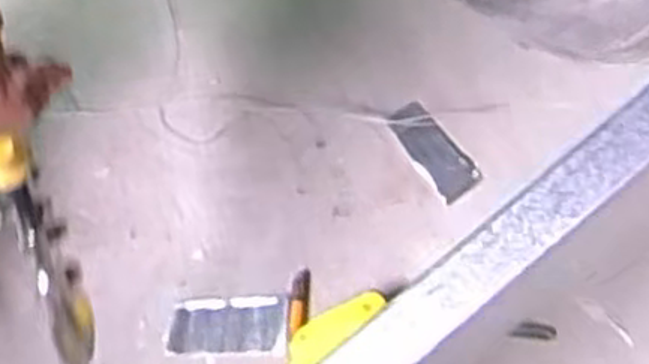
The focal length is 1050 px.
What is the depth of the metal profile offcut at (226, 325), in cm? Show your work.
Opposite edges: (169, 327), (285, 324)
Real size ≈ 6.9 cm
Size in pixels = √((285 − 169)² + (327 − 324)²) = 116 px
Distance from the camera = focal length × real size ÷ size in pixels = 1050 × 6.9 ÷ 116 = 62.5 cm
